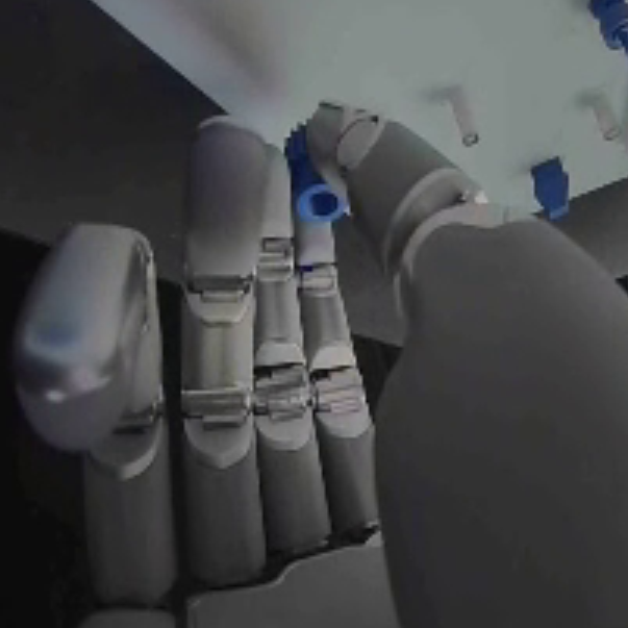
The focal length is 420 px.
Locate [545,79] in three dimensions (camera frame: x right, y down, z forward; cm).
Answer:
(9.2, -7.8, 14.4)

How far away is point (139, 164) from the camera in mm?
167

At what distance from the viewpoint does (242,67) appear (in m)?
0.13

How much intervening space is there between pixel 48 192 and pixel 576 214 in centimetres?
34.1

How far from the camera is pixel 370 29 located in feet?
0.39

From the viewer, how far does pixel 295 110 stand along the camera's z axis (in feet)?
0.48

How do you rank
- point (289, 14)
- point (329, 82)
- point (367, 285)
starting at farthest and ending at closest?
point (367, 285)
point (329, 82)
point (289, 14)

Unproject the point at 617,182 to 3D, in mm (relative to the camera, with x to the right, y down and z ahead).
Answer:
(216, -76, 244)

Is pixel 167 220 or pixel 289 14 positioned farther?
pixel 167 220

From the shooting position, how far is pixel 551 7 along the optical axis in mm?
111

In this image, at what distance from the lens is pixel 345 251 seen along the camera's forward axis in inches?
10.93

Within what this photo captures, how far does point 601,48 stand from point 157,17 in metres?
0.16

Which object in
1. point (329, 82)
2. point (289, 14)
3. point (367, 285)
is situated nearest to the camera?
point (289, 14)

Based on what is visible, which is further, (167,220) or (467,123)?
(167,220)

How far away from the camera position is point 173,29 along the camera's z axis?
10.8 centimetres

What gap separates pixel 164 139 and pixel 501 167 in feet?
0.54

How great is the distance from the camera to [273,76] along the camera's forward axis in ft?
0.43

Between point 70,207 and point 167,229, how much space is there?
5.1cm

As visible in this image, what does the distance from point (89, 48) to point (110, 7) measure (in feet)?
0.07

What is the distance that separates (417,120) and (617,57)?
90mm

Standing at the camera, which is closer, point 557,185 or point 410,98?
point 410,98

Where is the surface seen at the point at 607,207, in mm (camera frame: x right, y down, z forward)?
(233, -69, 278)

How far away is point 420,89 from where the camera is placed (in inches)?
5.70
